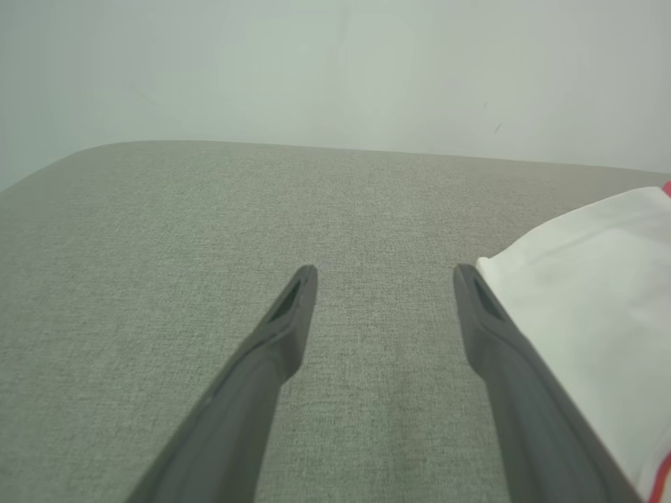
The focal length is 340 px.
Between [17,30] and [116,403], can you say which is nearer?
[116,403]

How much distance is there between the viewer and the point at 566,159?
0.586m

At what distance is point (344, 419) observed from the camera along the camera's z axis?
0.156 meters

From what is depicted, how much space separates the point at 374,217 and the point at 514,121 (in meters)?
0.446

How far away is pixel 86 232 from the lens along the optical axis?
273 millimetres

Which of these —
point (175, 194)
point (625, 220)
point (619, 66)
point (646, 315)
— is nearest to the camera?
point (646, 315)

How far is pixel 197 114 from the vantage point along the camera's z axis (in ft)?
1.960

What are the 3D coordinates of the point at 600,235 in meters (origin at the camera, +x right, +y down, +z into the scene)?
(0.143, -0.009, 0.164)

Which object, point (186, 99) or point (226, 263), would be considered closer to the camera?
point (226, 263)

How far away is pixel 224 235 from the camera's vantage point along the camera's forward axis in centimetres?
26.2

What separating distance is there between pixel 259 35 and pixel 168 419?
1.789 ft

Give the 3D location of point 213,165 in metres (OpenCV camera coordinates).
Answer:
(-0.126, -0.090, 0.373)

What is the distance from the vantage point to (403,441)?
0.147m

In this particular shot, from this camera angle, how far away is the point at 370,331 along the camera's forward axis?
0.190 meters

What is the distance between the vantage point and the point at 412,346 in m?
0.181

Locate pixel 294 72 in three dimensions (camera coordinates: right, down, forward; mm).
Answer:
(-63, -283, 551)

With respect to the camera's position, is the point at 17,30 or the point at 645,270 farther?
the point at 17,30

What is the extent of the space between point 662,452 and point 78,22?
0.780 meters

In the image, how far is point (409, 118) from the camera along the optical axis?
0.574 meters

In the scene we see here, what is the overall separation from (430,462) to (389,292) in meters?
0.098

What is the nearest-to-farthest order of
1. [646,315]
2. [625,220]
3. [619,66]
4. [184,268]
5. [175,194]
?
[646,315]
[625,220]
[184,268]
[175,194]
[619,66]

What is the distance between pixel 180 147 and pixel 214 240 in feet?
0.741

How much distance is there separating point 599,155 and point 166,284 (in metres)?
0.725
